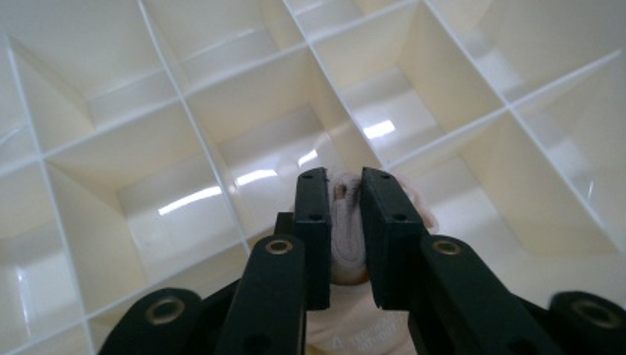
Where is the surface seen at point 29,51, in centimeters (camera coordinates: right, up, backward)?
(-13.0, 5.8, -14.9)

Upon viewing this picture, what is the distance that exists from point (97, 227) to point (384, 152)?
138mm

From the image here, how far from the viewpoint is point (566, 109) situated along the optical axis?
16.6cm

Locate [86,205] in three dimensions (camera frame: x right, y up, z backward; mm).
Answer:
(-95, -12, -135)

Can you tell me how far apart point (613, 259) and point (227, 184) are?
15.0 cm

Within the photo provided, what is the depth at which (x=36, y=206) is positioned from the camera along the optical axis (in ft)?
0.481

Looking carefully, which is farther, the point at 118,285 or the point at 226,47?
the point at 226,47

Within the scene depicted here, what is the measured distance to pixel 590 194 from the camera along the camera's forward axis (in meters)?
0.166

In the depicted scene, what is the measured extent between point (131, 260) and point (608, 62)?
0.229 m

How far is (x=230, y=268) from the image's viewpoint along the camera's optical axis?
148mm

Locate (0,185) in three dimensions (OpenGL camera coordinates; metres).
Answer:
(-0.121, -0.003, -0.125)

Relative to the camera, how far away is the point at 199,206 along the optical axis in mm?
164

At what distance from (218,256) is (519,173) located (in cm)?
12.8

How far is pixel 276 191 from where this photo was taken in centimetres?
16.7

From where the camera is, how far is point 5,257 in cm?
15.5

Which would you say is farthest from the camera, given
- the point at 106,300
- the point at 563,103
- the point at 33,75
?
the point at 563,103

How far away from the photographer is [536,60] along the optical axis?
17.0 centimetres

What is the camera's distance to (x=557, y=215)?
0.131 m

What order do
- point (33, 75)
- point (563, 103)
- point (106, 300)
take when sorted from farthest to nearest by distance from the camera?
1. point (563, 103)
2. point (33, 75)
3. point (106, 300)

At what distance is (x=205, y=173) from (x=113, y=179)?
42 millimetres

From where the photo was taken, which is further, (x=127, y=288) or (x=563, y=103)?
(x=563, y=103)

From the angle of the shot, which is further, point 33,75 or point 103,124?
point 103,124

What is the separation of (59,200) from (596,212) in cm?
24.2
